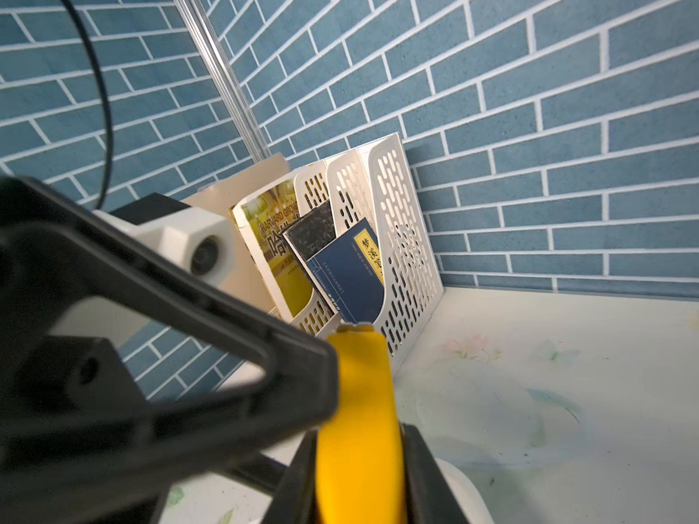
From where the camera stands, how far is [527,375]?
13.74 inches

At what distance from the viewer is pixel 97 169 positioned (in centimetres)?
51.0

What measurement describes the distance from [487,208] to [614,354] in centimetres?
23.7

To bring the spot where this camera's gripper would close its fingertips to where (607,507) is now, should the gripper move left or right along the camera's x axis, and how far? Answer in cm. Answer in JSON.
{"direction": "right", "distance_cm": 20.8}

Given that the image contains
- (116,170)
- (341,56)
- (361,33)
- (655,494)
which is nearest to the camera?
(655,494)

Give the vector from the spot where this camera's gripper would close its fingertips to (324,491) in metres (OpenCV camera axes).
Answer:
(-0.007, -0.010, -0.035)

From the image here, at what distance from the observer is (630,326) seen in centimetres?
35.0

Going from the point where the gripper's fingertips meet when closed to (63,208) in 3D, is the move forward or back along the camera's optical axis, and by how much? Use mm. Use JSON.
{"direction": "back", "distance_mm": 32}

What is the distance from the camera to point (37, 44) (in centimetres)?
46.6

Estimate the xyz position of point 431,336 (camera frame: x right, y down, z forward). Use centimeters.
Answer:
(13.2, 11.2, 46.4)

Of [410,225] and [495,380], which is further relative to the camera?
[410,225]

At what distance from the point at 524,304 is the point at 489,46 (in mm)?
330

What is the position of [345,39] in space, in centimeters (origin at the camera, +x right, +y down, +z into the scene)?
(-0.6, -31.7, 46.3)

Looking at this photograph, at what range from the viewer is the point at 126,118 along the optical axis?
1.766 ft

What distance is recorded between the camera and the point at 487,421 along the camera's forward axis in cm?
32.2

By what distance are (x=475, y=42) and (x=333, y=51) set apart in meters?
0.225

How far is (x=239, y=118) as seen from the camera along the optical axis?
2.207 ft

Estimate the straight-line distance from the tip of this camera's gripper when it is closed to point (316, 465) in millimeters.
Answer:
34

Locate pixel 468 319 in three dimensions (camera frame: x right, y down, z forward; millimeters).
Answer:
(191, 86, 464)

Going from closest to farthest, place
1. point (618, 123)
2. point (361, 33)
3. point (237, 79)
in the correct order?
point (618, 123)
point (361, 33)
point (237, 79)

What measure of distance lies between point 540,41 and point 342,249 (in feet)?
1.059

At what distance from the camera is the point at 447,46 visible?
38.7cm

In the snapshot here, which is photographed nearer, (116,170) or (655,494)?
(655,494)

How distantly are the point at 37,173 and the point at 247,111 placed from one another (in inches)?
14.84

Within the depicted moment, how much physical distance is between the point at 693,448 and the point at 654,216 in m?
0.236

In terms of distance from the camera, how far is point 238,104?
66.4cm

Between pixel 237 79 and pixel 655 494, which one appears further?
pixel 237 79
